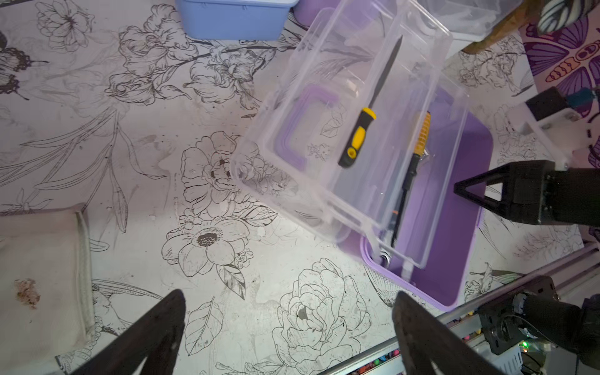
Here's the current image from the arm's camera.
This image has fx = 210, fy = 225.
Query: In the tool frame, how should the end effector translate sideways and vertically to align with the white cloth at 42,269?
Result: Shift 24.4 centimetres to the left and 7.5 centimetres down.
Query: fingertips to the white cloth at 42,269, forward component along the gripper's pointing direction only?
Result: Estimated 8.5 centimetres.
